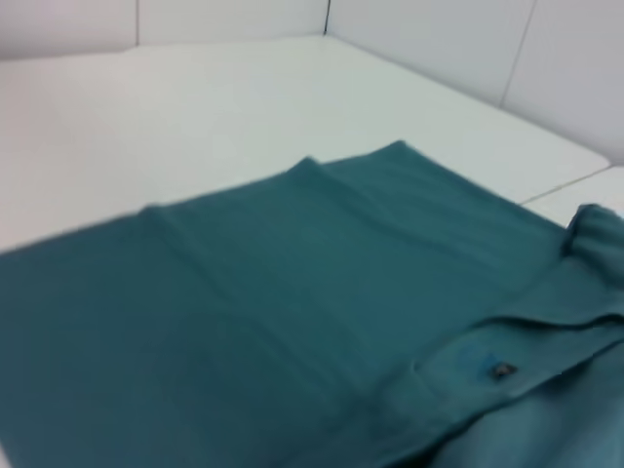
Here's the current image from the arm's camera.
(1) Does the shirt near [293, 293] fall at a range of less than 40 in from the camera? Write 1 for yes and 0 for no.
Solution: 1
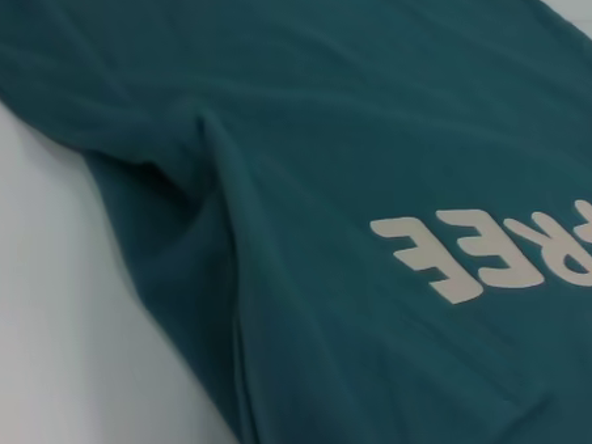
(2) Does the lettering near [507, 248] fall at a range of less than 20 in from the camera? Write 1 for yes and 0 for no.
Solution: 1
